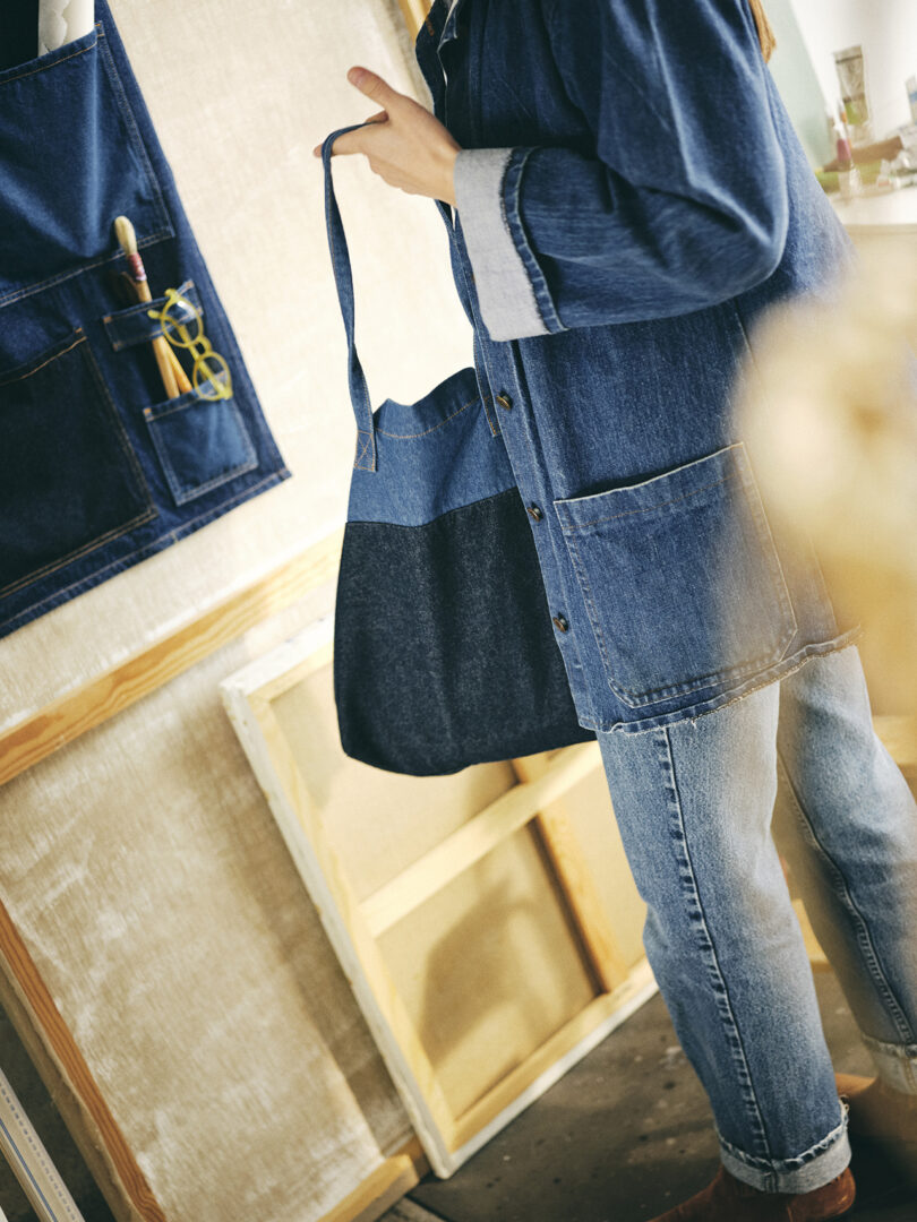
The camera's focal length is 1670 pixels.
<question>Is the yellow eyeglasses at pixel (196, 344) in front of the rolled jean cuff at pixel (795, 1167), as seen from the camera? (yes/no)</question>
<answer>No</answer>
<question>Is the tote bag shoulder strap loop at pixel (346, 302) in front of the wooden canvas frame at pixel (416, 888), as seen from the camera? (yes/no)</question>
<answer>Yes</answer>
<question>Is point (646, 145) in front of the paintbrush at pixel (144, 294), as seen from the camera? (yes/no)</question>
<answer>Yes</answer>
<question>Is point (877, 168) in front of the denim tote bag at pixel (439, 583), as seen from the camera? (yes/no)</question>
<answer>No</answer>
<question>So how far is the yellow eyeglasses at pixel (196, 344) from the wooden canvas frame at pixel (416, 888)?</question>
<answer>About 769 millimeters</answer>
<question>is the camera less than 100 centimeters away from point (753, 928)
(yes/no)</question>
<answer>No</answer>
